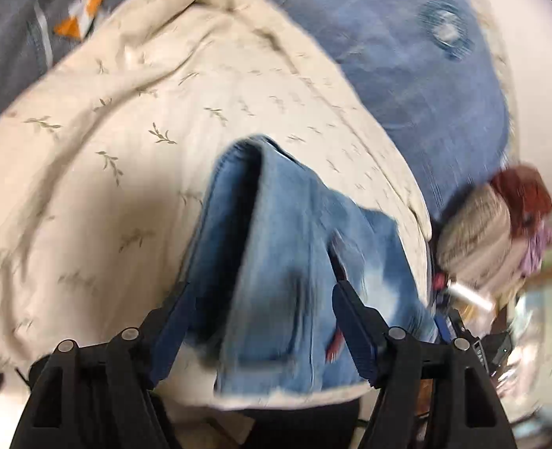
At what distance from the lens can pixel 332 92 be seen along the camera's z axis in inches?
14.36

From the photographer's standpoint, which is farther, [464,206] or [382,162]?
[464,206]

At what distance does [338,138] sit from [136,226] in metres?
0.302

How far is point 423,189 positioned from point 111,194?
2.457ft

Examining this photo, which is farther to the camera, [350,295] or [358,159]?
[358,159]

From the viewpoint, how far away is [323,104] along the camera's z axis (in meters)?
0.342

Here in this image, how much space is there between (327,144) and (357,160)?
8.2cm

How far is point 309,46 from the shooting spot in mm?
332

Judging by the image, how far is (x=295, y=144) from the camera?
10.57 inches

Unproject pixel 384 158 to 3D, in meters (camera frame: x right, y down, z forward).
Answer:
(0.227, -0.136, 0.456)

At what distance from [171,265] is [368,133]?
0.422 m

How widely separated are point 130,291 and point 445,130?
700mm

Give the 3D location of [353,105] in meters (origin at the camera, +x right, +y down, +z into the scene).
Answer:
(0.147, -0.223, 0.400)

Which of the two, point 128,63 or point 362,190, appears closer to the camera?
point 128,63

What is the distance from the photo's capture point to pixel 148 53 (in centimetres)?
16.5

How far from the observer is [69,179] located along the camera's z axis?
118 millimetres

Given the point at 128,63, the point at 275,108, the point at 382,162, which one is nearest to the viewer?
the point at 128,63

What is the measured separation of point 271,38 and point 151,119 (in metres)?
0.256

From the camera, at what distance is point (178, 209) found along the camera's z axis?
17.3 centimetres

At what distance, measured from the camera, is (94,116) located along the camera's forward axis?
12.8cm

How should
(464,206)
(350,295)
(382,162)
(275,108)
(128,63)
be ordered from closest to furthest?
(350,295) < (128,63) < (275,108) < (382,162) < (464,206)

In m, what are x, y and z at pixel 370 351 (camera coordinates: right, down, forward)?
(0.034, 0.045, 0.073)

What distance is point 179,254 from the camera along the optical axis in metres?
0.168
